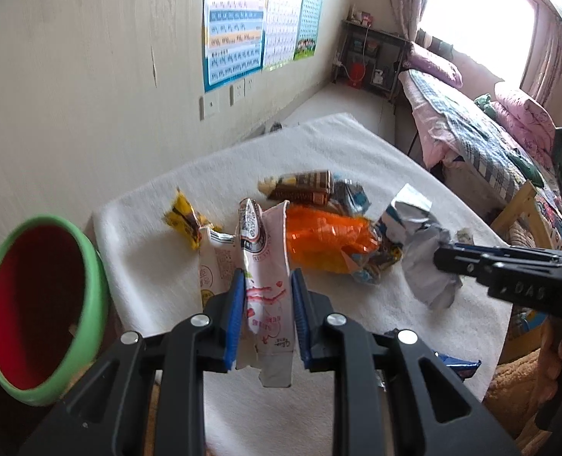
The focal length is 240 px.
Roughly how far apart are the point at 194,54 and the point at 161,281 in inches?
25.00

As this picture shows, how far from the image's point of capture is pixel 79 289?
0.577 ft

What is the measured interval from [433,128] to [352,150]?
1.361ft

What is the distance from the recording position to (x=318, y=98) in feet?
5.523

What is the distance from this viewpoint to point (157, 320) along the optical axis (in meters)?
0.190

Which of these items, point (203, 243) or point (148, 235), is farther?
point (148, 235)

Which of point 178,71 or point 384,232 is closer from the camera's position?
point 384,232

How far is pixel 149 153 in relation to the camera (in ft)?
1.835

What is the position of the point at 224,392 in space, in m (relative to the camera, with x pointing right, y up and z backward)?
(-0.046, -0.141, -0.161)

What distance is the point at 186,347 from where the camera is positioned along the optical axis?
62mm

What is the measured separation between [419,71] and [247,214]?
2.369m

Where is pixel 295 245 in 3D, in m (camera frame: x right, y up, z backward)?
(0.013, -0.017, -0.219)

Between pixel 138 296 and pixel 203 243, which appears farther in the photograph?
pixel 138 296

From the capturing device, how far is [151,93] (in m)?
0.458

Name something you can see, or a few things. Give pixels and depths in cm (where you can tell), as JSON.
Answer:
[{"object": "wooden chair", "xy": [520, 205]}, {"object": "pink-and-white wrapper", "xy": [267, 267], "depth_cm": 12.3}, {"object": "bed", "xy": [481, 129]}]

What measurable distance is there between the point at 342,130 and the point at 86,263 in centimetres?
49.1

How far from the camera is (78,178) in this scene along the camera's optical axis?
0.372 metres

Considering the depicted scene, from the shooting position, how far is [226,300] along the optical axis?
0.091m
